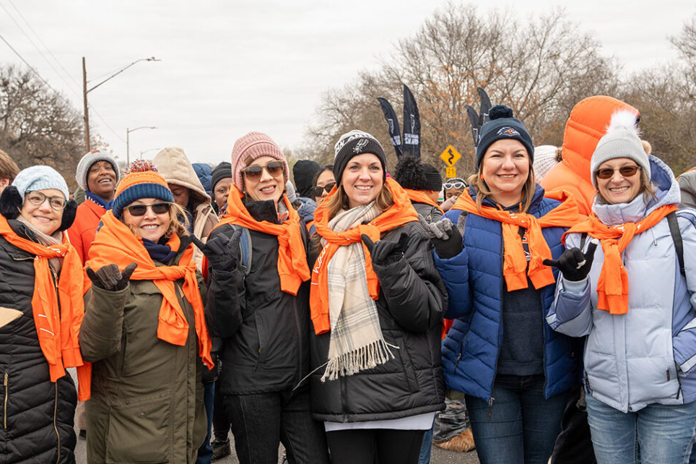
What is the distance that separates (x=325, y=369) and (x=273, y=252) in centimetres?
64

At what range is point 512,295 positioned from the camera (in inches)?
117

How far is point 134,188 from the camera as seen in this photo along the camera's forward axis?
3.13 metres

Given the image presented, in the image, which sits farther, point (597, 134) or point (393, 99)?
point (393, 99)

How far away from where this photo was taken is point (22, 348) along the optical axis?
2.75 m

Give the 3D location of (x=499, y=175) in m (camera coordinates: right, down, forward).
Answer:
(0.74, -0.27, 3.06)

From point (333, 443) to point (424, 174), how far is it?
2891mm

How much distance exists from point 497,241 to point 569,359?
26.5 inches

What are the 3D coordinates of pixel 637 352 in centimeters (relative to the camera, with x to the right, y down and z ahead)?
(127, 53, 277)

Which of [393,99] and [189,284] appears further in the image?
[393,99]

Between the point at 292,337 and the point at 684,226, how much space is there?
1.86m

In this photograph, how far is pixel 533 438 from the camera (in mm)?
2981

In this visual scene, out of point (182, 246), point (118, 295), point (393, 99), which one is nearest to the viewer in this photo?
point (118, 295)

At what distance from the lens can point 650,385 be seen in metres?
2.70

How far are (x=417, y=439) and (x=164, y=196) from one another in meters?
1.76

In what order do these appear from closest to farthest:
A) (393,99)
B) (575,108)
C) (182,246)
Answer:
(182,246)
(575,108)
(393,99)

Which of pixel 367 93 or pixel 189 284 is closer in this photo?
pixel 189 284

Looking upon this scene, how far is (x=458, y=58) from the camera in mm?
38305

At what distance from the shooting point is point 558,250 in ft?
10.00

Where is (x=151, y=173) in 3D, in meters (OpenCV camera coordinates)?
(-1.04, -0.31, 3.24)

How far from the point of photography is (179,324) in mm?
2991

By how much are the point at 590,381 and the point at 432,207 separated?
2036mm

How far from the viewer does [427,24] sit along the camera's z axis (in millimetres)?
39012
